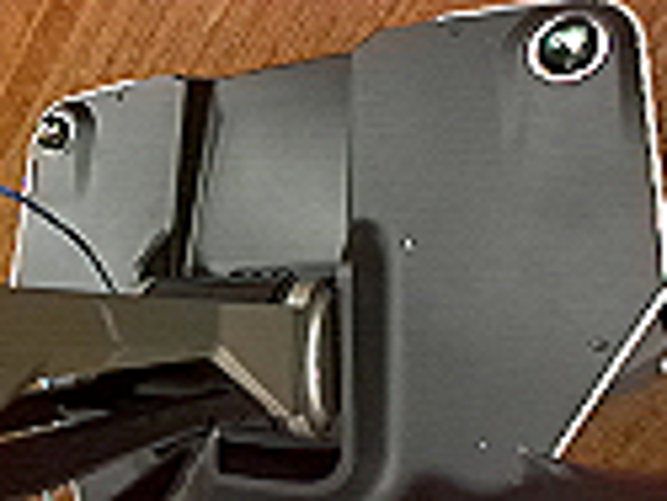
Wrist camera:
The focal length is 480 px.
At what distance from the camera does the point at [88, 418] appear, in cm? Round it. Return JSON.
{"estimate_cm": 21}

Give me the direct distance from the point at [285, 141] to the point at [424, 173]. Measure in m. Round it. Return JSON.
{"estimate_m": 0.16}

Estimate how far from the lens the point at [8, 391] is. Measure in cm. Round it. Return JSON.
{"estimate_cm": 15}

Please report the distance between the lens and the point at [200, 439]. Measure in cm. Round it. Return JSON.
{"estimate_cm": 12}

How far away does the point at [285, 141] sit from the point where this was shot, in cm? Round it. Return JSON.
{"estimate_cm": 51}

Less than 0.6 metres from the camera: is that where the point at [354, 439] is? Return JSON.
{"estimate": true}

